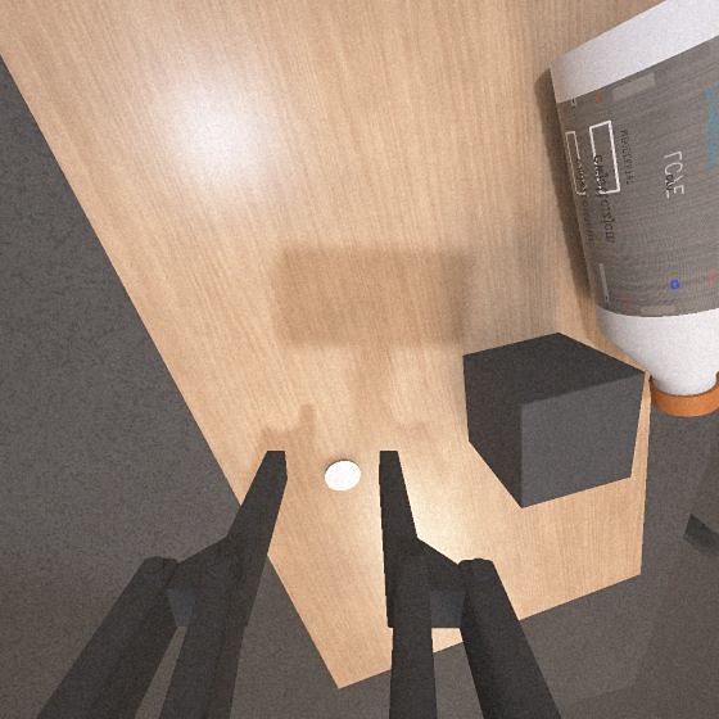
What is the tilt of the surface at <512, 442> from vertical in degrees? 0
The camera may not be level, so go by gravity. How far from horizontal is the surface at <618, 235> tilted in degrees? 74
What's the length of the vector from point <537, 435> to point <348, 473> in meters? 0.110
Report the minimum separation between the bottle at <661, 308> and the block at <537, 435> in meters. 0.008
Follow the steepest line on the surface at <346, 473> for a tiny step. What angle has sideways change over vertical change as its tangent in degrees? 90
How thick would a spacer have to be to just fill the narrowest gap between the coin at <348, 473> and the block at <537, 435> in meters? 0.070
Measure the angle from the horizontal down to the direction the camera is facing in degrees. 66
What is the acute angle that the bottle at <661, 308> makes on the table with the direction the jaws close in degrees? 65
